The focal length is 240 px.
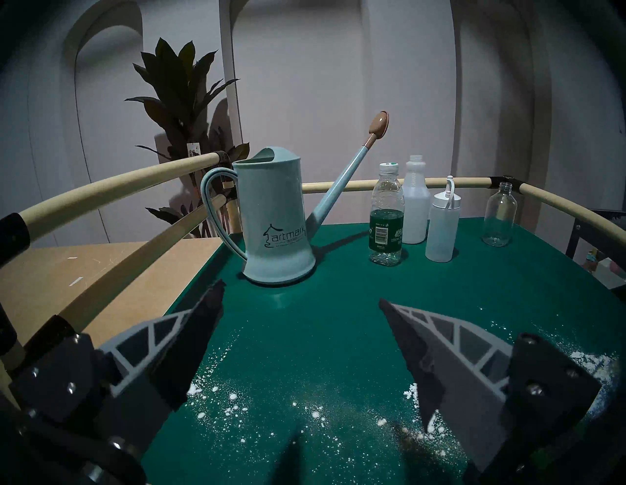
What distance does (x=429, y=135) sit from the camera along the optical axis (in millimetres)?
1300

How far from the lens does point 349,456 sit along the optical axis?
0.171 metres

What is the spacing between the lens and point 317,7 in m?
1.186

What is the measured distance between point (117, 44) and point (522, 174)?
3069 mm

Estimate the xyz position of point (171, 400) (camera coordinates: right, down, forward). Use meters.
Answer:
(-0.044, 0.052, 0.068)

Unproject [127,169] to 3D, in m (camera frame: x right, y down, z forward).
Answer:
(-1.318, -0.523, 1.561)

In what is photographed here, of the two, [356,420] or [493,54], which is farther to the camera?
[493,54]

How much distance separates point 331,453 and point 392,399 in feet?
0.259

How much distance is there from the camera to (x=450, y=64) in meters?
1.135

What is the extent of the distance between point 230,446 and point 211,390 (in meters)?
0.069

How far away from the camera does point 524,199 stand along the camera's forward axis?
1592 mm

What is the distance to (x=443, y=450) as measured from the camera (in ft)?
0.532

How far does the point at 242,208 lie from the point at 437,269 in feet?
1.198

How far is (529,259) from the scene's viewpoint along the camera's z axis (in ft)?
1.368

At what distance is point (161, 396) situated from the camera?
2.48 inches

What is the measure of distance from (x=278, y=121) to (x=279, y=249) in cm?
132.3

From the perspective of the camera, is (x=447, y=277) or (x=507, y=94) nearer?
(x=447, y=277)

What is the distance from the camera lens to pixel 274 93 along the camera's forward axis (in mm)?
1395

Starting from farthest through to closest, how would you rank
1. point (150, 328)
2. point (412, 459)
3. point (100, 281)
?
point (100, 281), point (412, 459), point (150, 328)

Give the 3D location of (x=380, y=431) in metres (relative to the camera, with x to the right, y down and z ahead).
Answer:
(0.065, 0.170, 0.189)

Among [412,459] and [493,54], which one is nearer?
[412,459]

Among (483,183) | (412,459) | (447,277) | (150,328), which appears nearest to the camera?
(150,328)

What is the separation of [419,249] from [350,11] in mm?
1548
